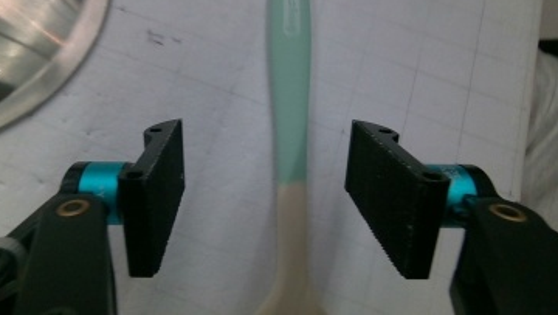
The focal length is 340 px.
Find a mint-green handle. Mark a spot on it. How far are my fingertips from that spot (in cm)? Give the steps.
Where the fingertips would meet: pixel (262, 151), depth: about 11.4 cm
Mint-green handle: pixel (290, 27), depth: about 14.6 cm
Forward = object depth - fingertip depth = 14.6 - 11.4 = 3.2 cm
Right of the fingertips: about 1.5 cm
Down from the fingertips: about -5.2 cm
Straight-line distance = sqrt(forward^2 + right^2 + down^2) = sqrt(3.2^2 + 1.5^2 + (-5.2)^2) = 6.3 cm
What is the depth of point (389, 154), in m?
0.080
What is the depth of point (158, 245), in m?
0.076
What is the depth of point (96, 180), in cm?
7.7
